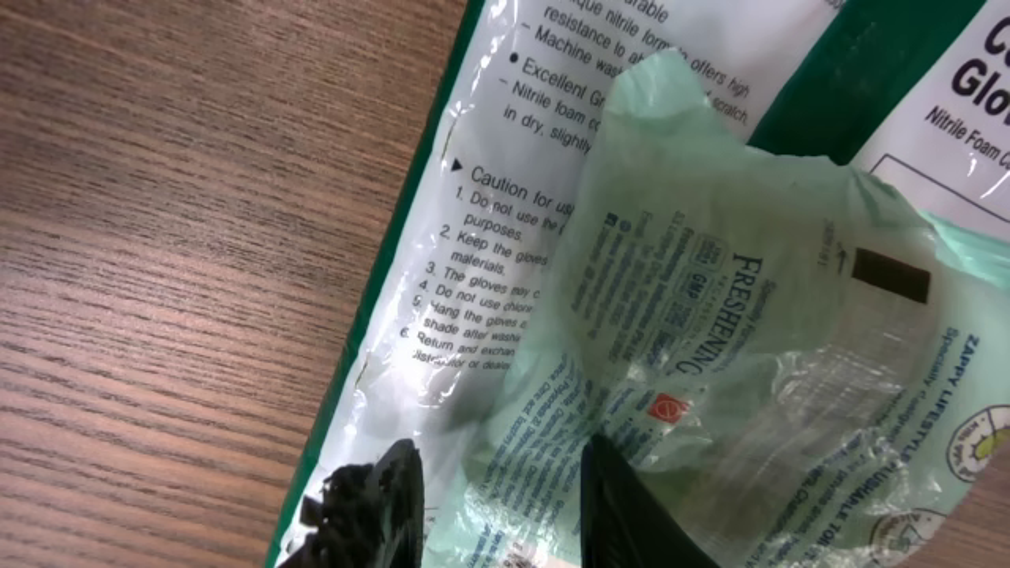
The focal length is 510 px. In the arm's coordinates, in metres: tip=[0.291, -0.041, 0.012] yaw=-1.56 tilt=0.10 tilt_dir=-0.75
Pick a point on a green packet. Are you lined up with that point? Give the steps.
Green packet: at (766, 336)
Going straight down, the gripper lands at: (500, 443)
Gap right in the image ≈ 0.035 m
Gap up in the image ≈ 0.035 m
Image right, in the arm's axes = (cos(yaw), sin(yaw)) = (cos(-1.56), sin(-1.56)) = (0.011, -1.000)
Image up, in the arm's axes = (-sin(yaw), cos(yaw)) = (1.000, 0.011)
Move = gap right × image right + gap up × image up = 0.035 × (0.011, -1.000) + 0.035 × (1.000, 0.011) = (0.035, -0.035) m
Goal = tip + move = (0.291, -0.041) + (0.035, -0.035) = (0.326, -0.076) m
Length of the move = √(0.035² + (-0.035)²) = 0.049 m
Lined up (within 0.02 m)? 0.049 ≥ 0.02, so no
